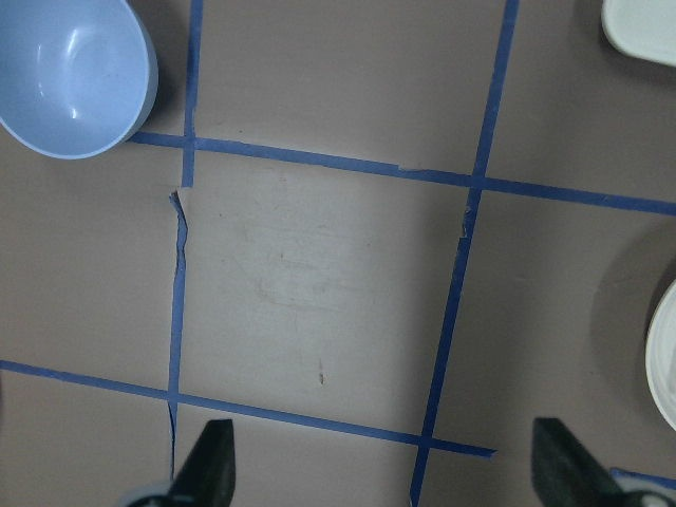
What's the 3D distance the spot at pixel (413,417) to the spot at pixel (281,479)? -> roughly 144 mm
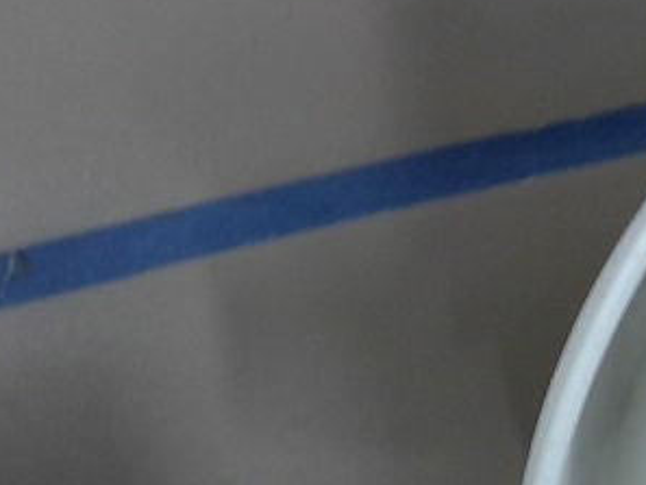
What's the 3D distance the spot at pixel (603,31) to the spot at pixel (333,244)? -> roughly 69 mm
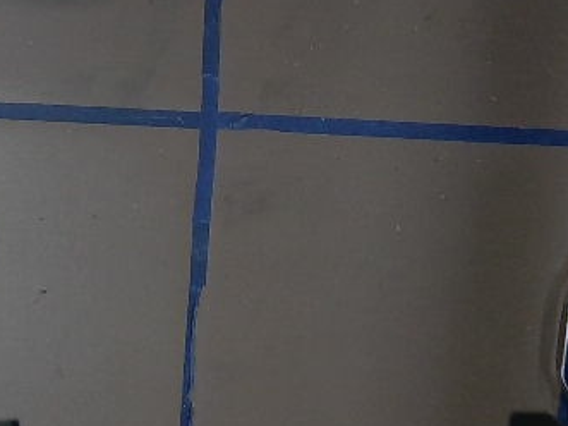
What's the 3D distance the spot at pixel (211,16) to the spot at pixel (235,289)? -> roughly 165 mm
